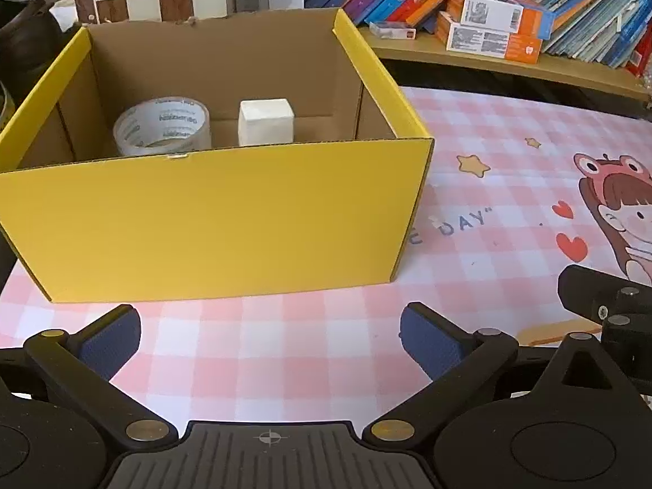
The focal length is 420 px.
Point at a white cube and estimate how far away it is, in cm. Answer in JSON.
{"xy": [266, 121], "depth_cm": 32.8}
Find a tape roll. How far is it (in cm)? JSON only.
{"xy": [160, 126], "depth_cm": 38.0}
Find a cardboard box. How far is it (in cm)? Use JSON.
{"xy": [472, 7], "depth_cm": 43.5}
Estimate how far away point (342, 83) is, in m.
0.36
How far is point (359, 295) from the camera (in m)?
0.27
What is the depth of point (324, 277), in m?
0.26
